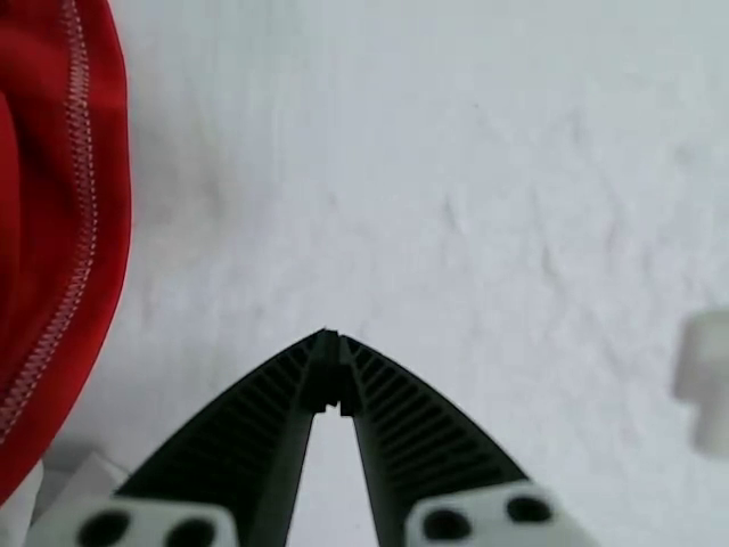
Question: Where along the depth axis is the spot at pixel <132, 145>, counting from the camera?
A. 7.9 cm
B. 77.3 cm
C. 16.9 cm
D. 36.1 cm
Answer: C.

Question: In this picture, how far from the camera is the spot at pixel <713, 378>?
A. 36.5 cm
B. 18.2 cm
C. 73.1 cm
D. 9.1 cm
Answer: B.

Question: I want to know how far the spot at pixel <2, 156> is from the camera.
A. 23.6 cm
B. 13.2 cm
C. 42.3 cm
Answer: B.

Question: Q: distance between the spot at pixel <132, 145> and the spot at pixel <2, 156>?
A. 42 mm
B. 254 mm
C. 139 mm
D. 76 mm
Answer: A.

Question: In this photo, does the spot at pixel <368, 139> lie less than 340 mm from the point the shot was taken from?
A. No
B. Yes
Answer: B.

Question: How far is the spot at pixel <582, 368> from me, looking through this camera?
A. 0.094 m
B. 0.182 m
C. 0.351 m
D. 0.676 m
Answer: B.

